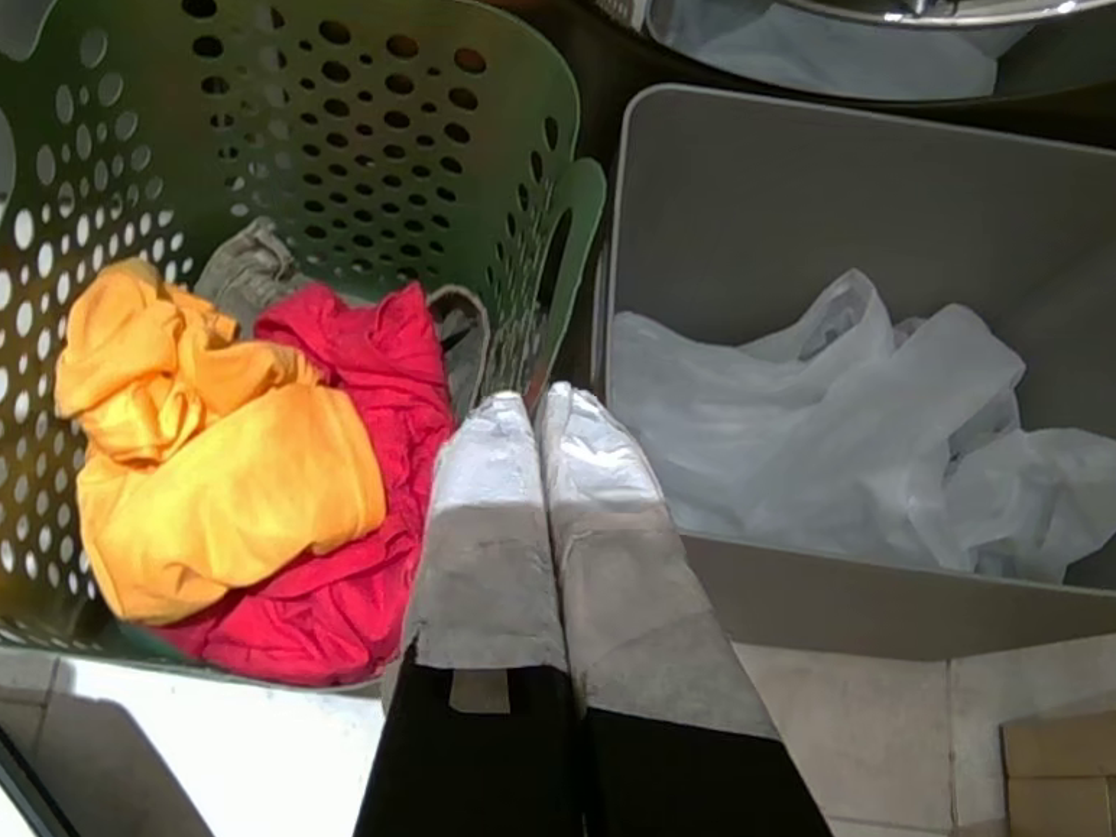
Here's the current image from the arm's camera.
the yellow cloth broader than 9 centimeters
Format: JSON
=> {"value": true}
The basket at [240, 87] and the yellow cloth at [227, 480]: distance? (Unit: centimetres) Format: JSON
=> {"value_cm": 24.9}
